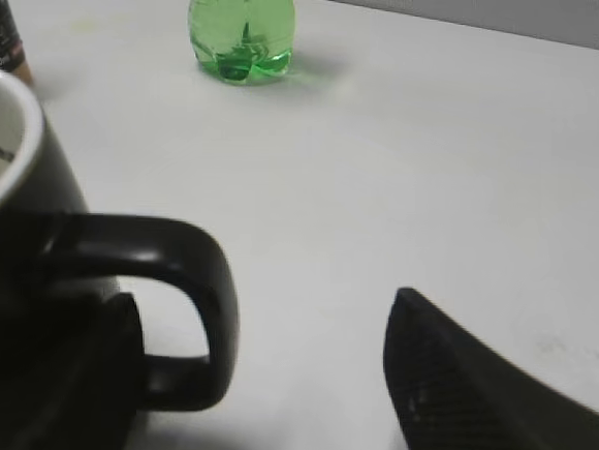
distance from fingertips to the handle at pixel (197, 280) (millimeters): 35
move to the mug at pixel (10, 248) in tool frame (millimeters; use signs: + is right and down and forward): (-41, -37, -25)
